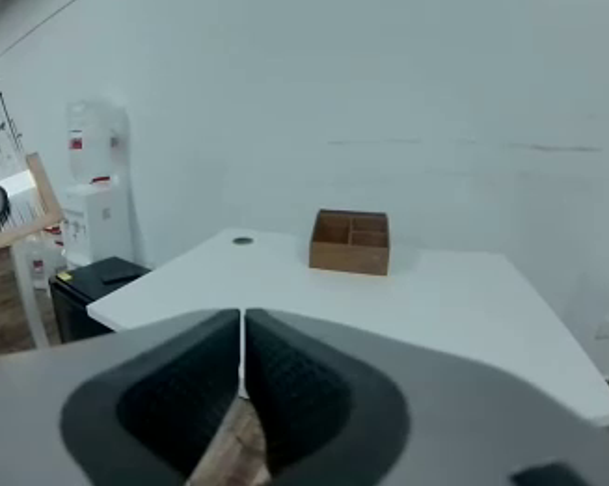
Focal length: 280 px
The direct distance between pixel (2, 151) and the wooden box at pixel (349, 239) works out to 0.684 metres.
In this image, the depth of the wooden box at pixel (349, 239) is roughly 0.721 metres.
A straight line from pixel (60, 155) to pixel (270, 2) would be 1.770 metres long.
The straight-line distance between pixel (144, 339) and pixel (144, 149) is 1.454 metres.
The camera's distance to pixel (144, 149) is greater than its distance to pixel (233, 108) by 0.187 metres.
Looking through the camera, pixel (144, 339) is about 0.080 metres away.
